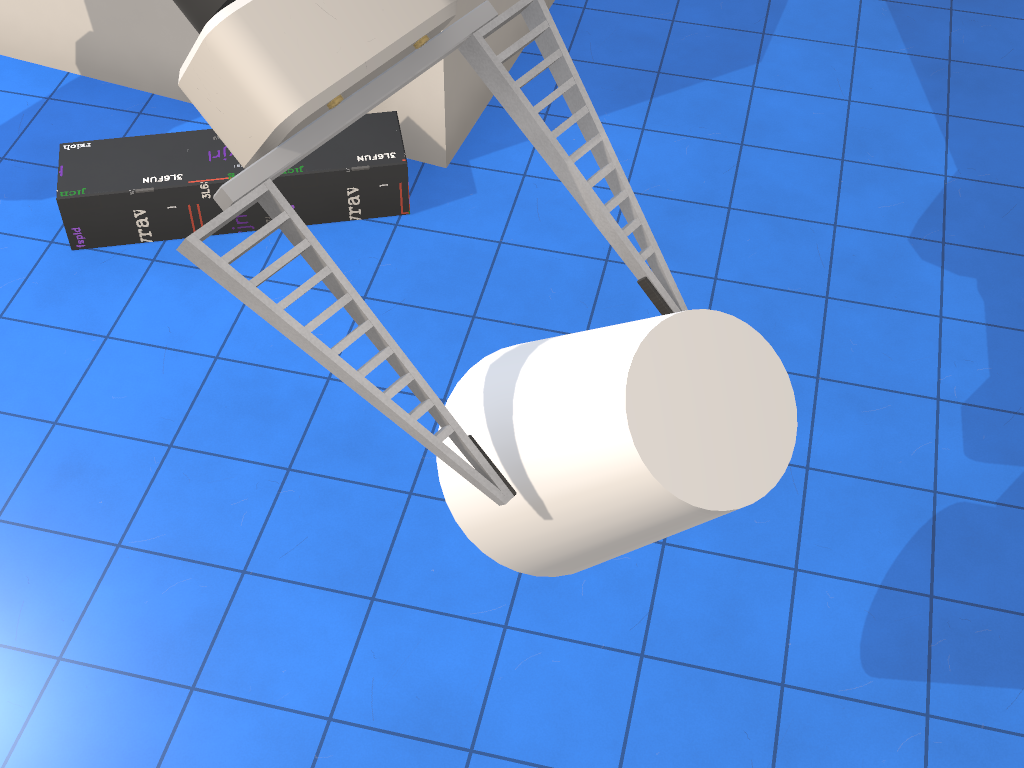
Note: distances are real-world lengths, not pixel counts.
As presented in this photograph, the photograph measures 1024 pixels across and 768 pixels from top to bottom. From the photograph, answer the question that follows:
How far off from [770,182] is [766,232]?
4.4 centimetres

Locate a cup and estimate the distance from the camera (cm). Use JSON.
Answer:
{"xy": [619, 437], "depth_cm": 36.3}

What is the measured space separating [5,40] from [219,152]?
0.211 metres

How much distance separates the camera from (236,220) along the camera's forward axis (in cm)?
74.6

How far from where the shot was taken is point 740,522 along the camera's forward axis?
627 millimetres

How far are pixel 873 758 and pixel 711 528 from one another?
0.411ft

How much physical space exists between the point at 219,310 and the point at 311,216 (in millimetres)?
79

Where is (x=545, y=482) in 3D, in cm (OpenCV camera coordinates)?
(1.0, 2.9, 39.6)

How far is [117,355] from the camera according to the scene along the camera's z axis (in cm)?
69.1

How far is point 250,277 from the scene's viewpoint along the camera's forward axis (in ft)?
2.396

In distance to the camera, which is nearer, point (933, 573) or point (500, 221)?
point (933, 573)

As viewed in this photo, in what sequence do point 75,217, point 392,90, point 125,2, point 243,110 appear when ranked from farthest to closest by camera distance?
point 125,2 → point 75,217 → point 392,90 → point 243,110

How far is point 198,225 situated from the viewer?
744mm

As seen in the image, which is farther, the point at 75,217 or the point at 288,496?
the point at 75,217

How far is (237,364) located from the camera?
0.688m

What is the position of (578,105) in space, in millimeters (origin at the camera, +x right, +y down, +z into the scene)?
(21, -88, 431)

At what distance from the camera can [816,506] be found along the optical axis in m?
0.633

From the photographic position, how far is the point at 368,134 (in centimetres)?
75.4
